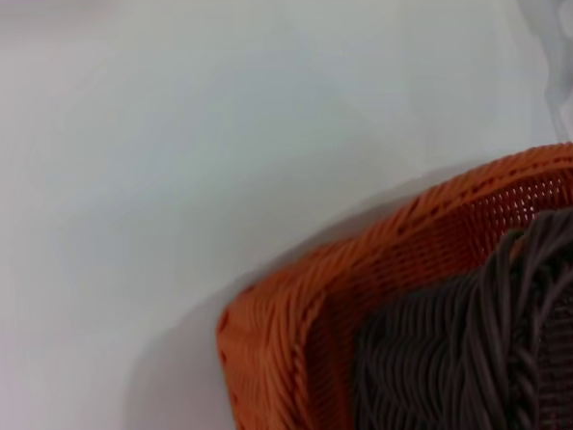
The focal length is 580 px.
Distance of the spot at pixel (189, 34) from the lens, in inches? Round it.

11

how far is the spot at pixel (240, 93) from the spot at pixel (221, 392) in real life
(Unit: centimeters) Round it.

16

